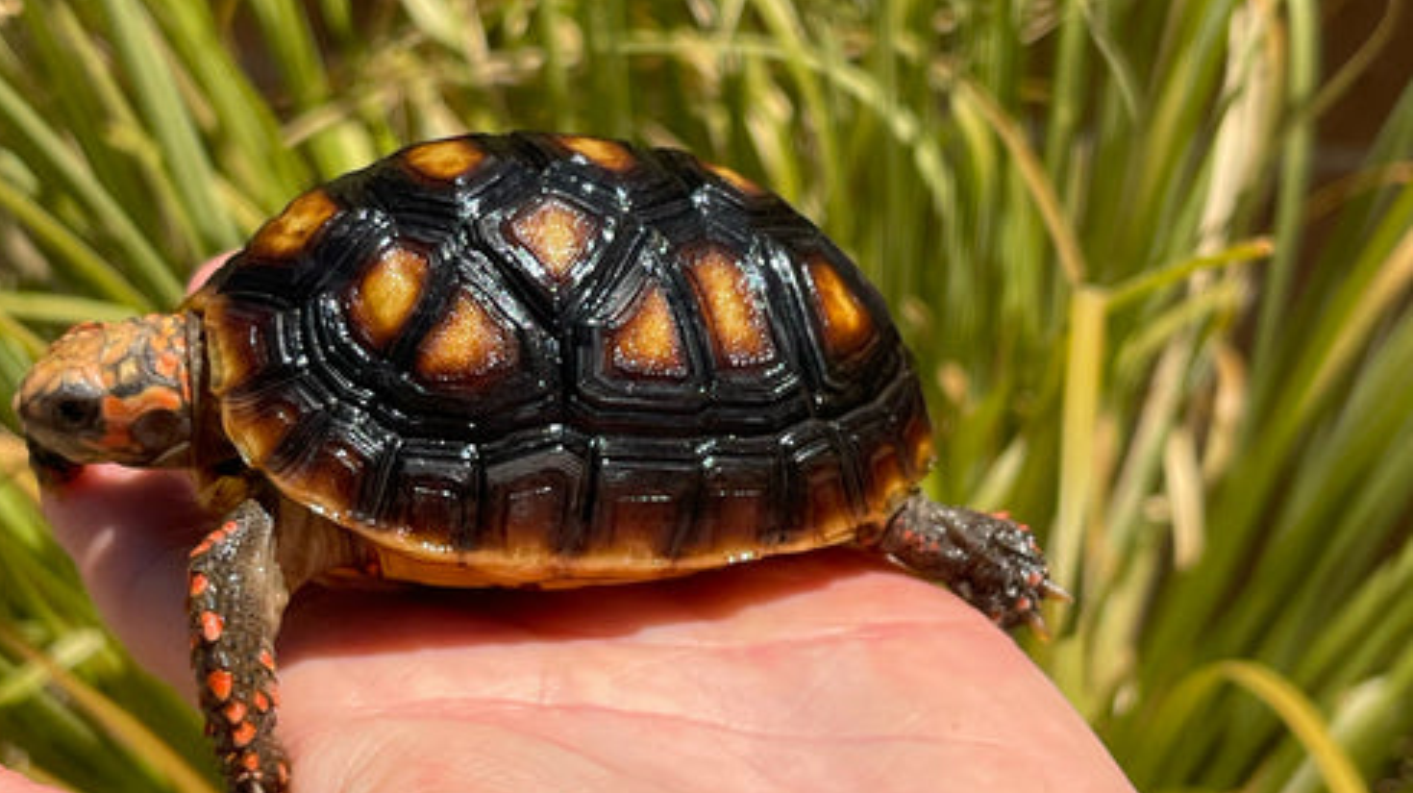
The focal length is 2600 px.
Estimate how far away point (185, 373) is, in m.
0.267
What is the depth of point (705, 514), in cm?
26.1
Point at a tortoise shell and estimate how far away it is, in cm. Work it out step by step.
Pixel: (560, 364)
Edge pixels: (203, 330), (924, 405)
Apparent span = √((924 - 203)² + (405 - 330)²) = 725 px
Physical span ≈ 7.3 cm
Distance from the camera = focal length × physical span / apparent span = 2600 × 7.3 / 725 = 26.2 cm
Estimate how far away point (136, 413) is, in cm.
26.4
